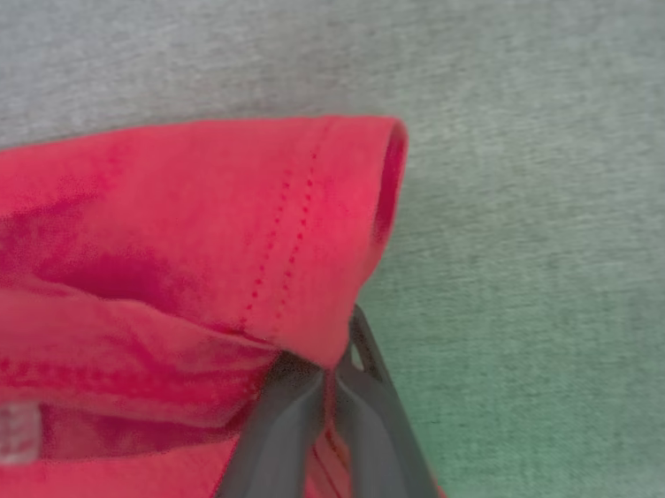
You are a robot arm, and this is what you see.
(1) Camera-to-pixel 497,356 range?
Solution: around 11.5 centimetres
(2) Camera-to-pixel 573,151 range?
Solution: around 10.9 centimetres
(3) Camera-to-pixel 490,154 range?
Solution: around 11.1 centimetres
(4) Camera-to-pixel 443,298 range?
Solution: around 11.4 centimetres
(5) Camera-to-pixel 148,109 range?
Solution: around 11.8 centimetres
